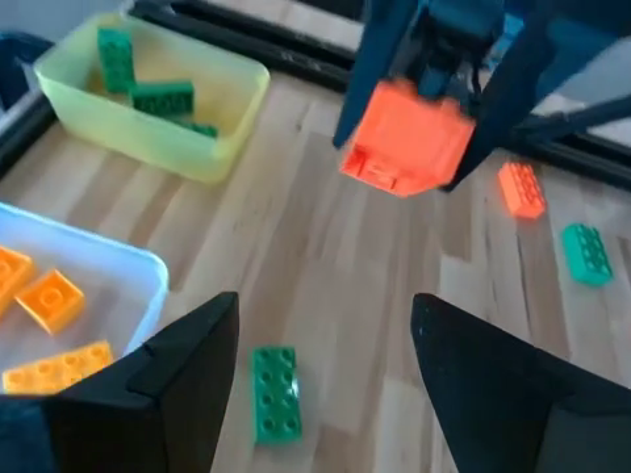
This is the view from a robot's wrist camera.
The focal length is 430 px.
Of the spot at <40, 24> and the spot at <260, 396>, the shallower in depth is the spot at <260, 396>.
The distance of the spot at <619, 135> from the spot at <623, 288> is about twenty-seven centimetres.
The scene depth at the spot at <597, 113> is fifty centimetres.
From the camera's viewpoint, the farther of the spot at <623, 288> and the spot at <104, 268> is the spot at <623, 288>.
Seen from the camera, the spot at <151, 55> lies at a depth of forty-four centimetres.
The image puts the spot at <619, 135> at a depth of sixty-two centimetres.
